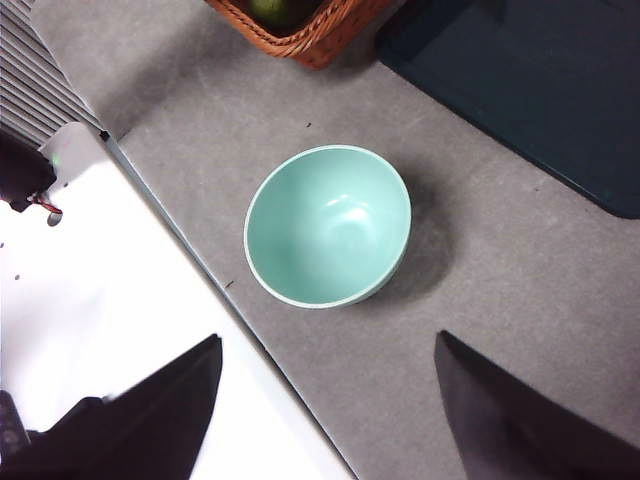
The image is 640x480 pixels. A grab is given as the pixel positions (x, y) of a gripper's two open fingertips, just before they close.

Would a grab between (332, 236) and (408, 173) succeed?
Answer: Yes

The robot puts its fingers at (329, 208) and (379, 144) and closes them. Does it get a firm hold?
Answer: Yes

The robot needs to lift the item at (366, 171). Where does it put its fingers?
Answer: [[331, 237], [417, 174]]

